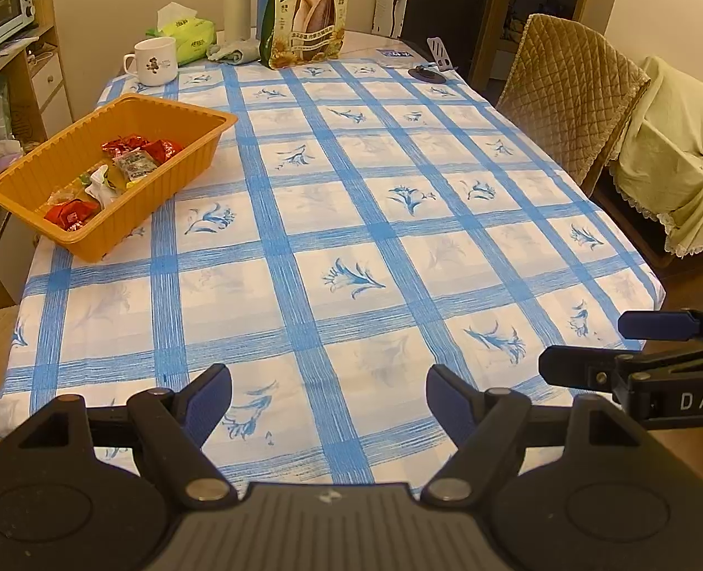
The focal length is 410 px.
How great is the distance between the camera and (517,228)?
19.88 inches

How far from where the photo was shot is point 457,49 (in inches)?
48.62

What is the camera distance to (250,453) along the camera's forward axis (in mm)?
281

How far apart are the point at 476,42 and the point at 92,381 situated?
58.16 inches

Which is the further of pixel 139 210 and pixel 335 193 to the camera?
pixel 335 193

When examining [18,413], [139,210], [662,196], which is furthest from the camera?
[662,196]

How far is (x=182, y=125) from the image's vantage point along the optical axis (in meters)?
0.50

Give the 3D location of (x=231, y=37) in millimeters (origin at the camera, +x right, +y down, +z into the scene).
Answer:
(-292, -615, 862)

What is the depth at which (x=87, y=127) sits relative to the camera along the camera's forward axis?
45.2 cm

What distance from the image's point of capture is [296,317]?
1.208 ft

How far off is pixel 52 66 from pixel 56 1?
25.7cm

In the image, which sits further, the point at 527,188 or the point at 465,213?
the point at 527,188

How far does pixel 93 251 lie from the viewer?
357mm

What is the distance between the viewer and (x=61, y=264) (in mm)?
365

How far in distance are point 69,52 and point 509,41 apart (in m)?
3.21

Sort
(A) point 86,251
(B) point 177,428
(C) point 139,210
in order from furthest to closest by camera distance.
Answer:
(C) point 139,210 > (A) point 86,251 > (B) point 177,428

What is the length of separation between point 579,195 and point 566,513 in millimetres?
666

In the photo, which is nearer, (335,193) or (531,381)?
(531,381)

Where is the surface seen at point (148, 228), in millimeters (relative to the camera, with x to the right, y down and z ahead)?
(-224, -63, 416)

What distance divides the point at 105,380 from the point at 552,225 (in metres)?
0.56

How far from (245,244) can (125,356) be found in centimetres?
17.1

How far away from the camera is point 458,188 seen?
1.780 ft

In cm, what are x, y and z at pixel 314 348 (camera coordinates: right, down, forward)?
(-3.1, 5.4, 35.1)
